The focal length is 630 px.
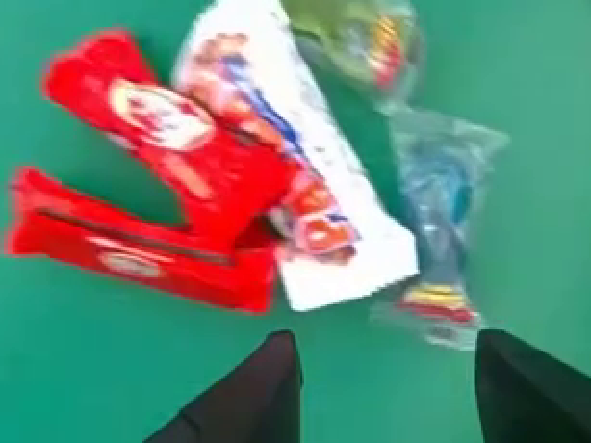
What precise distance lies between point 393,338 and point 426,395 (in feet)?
0.078

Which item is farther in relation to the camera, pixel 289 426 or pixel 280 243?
pixel 280 243

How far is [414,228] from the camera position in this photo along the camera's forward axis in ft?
0.668

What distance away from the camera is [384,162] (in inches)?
8.16

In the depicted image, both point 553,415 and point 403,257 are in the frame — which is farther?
point 403,257

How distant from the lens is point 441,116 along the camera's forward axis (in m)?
0.204

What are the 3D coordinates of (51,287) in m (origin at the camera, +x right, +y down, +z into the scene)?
(-0.086, 0.024, 0.223)

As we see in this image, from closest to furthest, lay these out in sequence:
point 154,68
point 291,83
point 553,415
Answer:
point 553,415 < point 291,83 < point 154,68

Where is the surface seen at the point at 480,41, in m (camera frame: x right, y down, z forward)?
(0.060, -0.058, 0.201)

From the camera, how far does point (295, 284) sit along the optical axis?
0.636 ft

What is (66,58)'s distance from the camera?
20.5 centimetres

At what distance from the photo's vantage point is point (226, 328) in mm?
218

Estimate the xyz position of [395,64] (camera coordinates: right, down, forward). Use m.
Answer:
(0.032, -0.049, 0.198)

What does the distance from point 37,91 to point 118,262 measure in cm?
6.7

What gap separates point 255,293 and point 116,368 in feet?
0.210

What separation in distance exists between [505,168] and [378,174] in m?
0.042

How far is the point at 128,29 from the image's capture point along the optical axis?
0.213m

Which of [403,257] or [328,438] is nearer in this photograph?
[403,257]

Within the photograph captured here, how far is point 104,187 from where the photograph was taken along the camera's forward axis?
0.219m

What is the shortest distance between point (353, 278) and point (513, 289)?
0.189ft

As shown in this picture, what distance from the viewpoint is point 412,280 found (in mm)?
201

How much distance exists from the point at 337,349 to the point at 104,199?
0.096 m

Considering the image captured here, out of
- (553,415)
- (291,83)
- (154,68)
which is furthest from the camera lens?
(154,68)
